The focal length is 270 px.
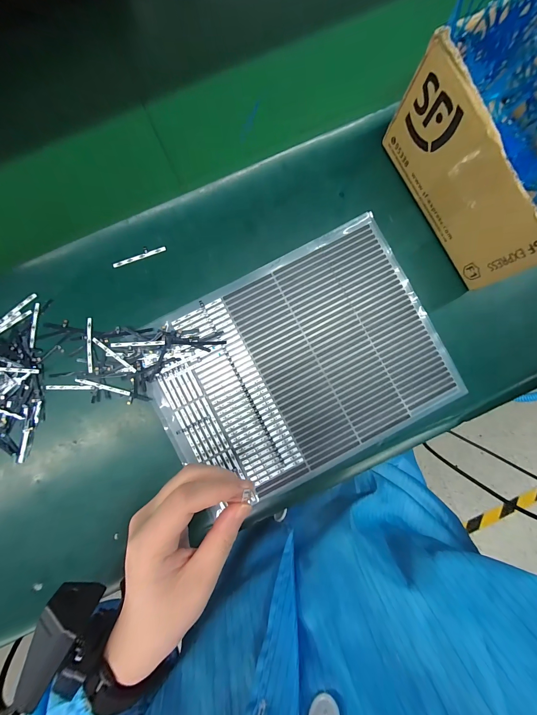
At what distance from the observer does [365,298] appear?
11.85 inches

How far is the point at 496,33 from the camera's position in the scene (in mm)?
238

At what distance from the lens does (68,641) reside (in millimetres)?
173

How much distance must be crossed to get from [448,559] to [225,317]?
0.907 feet

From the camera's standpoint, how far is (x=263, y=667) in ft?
0.585

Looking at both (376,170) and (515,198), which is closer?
(515,198)

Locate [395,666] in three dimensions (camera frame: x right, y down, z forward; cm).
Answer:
(7.5, 18.4, 16.0)

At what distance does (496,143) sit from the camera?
0.210 m

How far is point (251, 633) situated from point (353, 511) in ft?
0.396

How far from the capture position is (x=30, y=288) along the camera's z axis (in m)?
0.297

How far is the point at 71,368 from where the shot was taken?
0.293 metres

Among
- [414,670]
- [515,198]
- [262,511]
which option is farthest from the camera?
[262,511]

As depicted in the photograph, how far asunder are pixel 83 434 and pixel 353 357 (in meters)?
0.309

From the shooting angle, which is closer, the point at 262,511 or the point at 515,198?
the point at 515,198

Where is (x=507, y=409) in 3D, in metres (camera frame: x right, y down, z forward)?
(0.914, 0.201, 1.032)

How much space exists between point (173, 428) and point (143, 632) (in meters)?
0.156

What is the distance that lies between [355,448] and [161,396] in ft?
0.718

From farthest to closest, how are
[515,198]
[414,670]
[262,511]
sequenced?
1. [262,511]
2. [515,198]
3. [414,670]

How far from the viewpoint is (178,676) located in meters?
0.199

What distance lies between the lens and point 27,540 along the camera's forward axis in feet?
0.960

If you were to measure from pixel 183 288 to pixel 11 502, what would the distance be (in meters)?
0.297

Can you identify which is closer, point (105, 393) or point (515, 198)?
point (515, 198)

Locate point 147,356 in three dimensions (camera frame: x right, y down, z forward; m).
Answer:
(-0.131, -0.001, 0.291)
